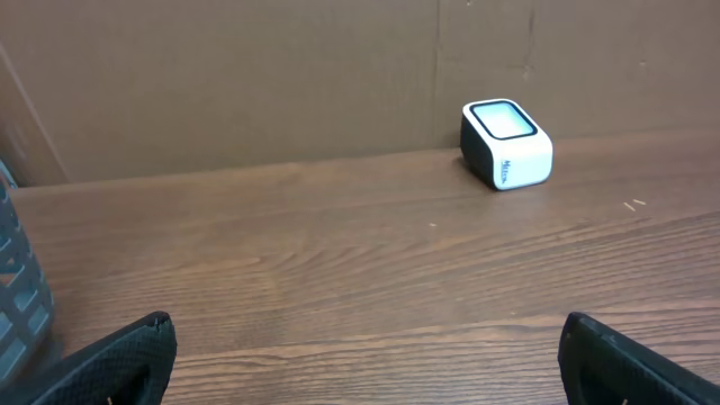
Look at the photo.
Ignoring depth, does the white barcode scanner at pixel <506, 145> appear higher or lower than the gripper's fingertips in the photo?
The white barcode scanner at pixel <506, 145> is higher in the photo.
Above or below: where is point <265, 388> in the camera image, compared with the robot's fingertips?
Point <265, 388> appears below the robot's fingertips in the camera image.
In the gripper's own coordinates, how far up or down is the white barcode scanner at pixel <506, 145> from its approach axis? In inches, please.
Shift 2.6 inches down.
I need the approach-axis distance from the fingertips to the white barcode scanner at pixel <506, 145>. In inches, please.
15.1 inches forward.
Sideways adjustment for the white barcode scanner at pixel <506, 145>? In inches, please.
7.4 inches right, approximately.
